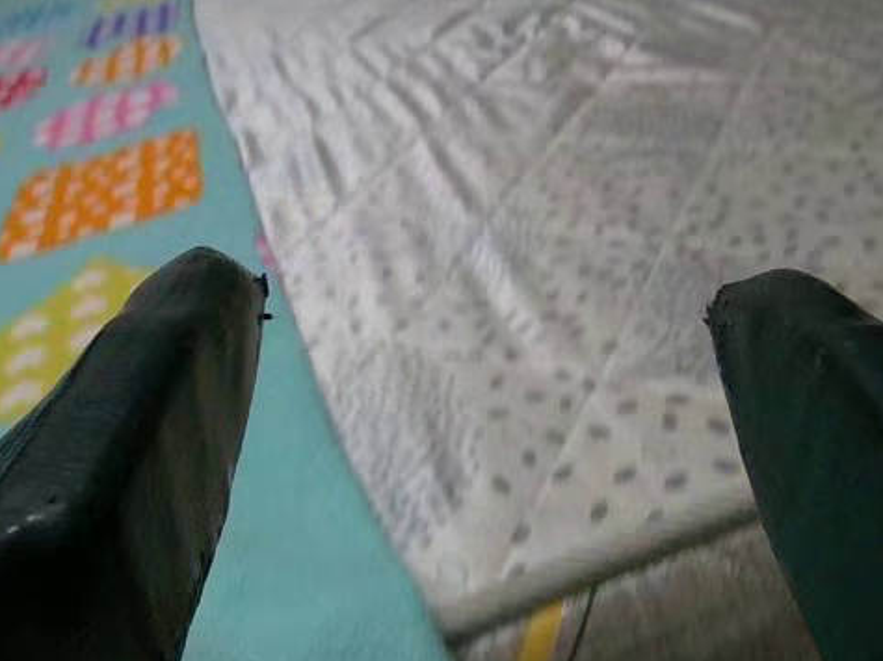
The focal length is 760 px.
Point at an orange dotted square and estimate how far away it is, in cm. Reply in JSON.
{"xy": [136, 182], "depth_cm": 54.6}
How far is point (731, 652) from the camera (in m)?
0.24
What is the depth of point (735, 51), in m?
0.57
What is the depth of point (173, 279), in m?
0.09
